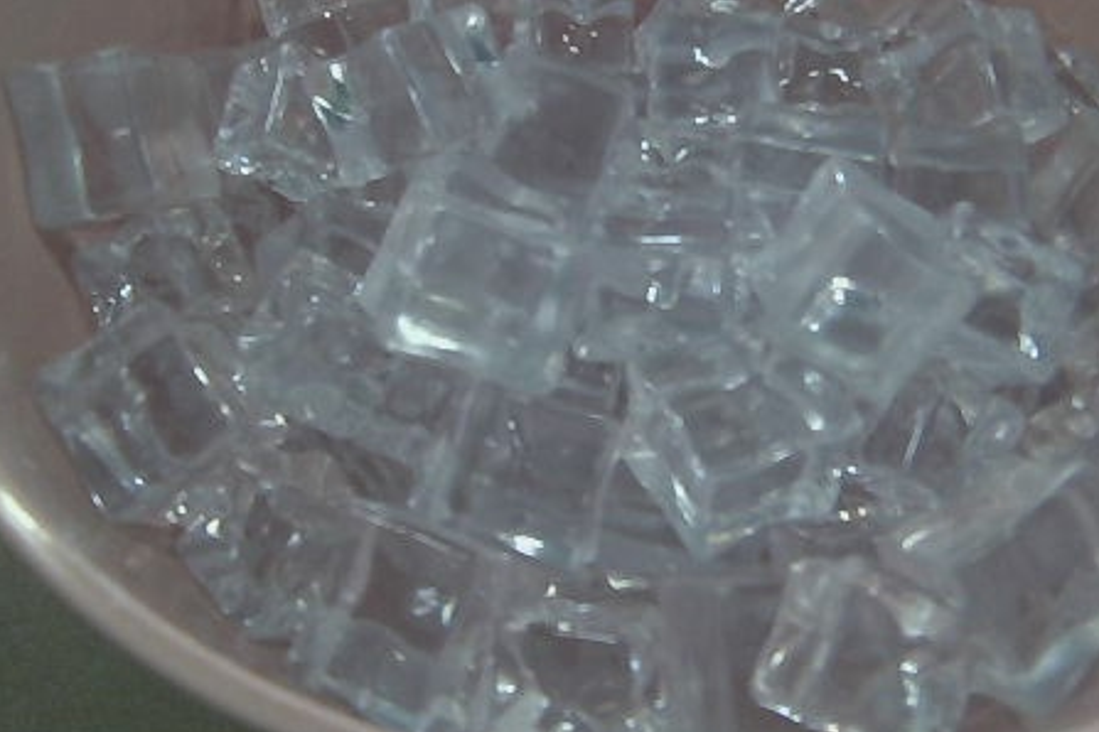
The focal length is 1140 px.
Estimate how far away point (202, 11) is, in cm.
20.4
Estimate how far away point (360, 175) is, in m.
0.184
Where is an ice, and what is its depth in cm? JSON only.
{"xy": [111, 121], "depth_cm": 17.3}
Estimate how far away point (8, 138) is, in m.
0.161
